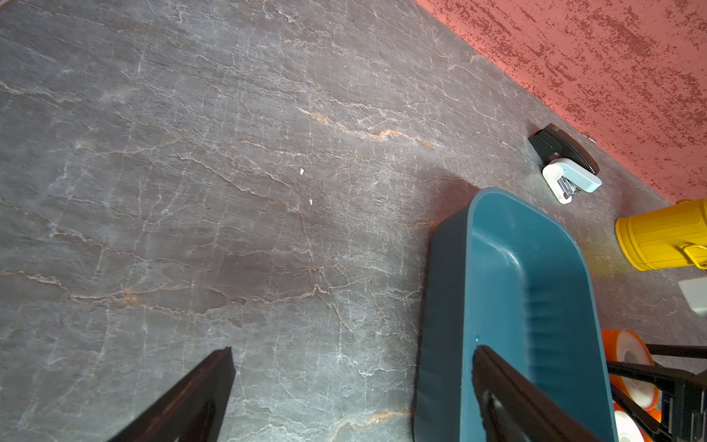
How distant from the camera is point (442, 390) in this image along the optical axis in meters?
0.180

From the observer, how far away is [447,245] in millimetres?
231

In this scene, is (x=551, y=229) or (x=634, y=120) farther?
(x=634, y=120)

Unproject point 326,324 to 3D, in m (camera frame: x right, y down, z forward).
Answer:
(-0.020, 0.080, 0.202)

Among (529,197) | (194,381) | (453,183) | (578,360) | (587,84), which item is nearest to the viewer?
(194,381)

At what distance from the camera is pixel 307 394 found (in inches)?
7.20

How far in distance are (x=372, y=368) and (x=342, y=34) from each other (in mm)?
354

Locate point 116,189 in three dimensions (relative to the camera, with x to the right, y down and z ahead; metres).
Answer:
(-0.164, -0.019, 0.174)

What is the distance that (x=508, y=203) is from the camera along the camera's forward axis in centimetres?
24.2

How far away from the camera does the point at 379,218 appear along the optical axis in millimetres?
254

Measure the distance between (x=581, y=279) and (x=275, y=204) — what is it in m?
0.308

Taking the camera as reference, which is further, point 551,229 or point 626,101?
point 626,101

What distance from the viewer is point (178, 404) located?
68mm

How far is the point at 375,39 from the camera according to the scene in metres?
0.338

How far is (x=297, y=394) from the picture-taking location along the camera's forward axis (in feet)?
0.591

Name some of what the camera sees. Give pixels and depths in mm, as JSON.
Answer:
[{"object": "box", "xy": [509, 291], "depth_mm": 285}]

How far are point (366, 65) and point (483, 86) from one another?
225mm

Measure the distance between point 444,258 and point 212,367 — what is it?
0.198 meters
